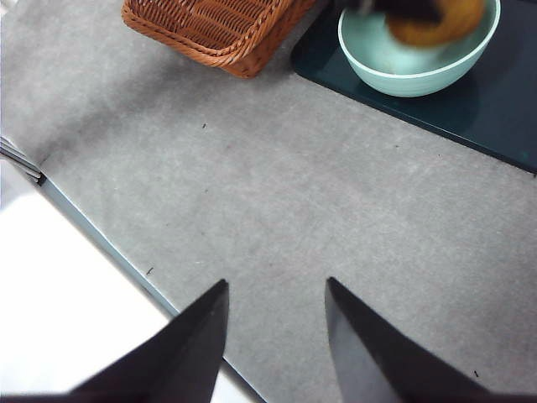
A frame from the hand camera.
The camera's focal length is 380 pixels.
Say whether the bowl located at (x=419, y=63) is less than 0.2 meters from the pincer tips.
no
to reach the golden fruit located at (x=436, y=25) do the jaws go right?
yes
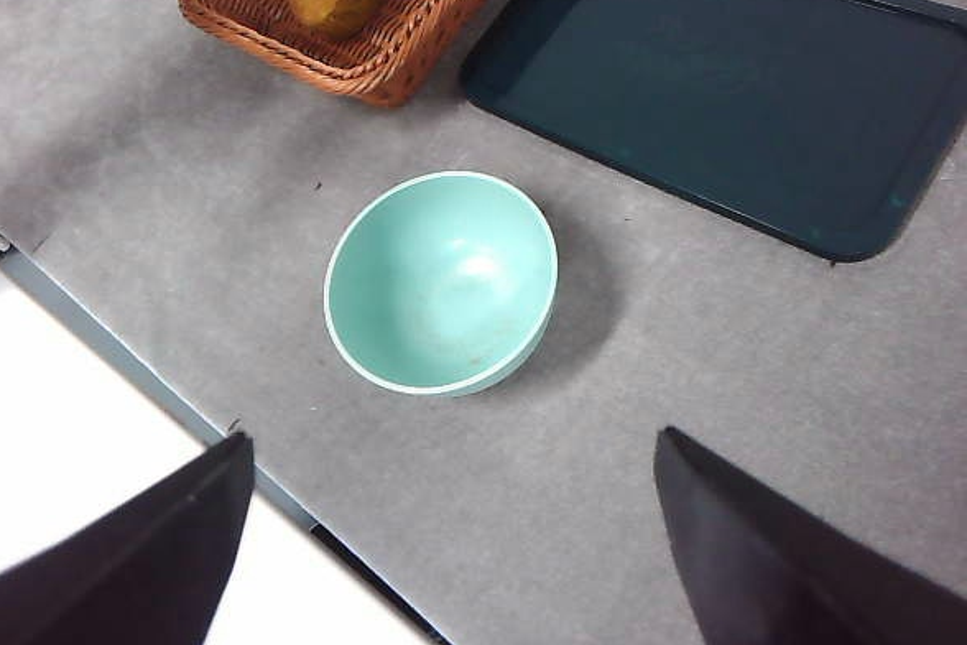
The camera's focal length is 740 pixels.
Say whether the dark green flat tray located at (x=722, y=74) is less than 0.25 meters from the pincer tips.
no
